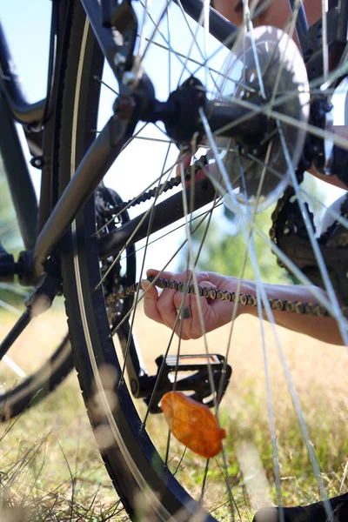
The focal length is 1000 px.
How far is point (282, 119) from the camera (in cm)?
82.8
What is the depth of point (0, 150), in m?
1.319
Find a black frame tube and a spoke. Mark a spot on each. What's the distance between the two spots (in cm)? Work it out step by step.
Black frame tube: at (81, 186), depth ≈ 94.8 cm
Spoke: at (143, 267), depth ≈ 101.2 cm
Offset across the image ≈ 9.6 cm
Depth offset = 101.2 - 94.8 = 6.4 cm
Distance = √(offset across the image² + depth offset²) = √(9.6² + 6.4²) = 11.5 cm
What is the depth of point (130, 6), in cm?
83.7
